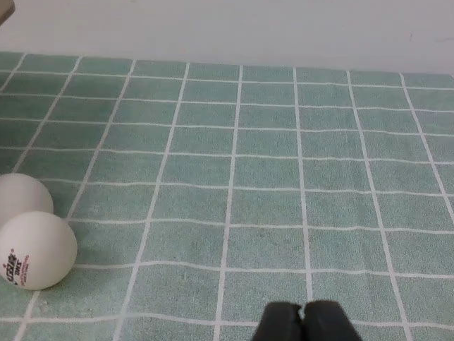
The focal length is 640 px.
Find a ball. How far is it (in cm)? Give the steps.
Location: (34, 245)
Opposite edges: (35, 211), (35, 289)
Apparent size = 289 − 211 = 78 px
Real size ≈ 4.0 cm
Distance from the camera = focal length × real size / apparent size = 640 × 4.0 / 78 = 32.8 cm
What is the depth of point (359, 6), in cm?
56.1
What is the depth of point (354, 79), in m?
0.577
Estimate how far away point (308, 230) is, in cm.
39.5
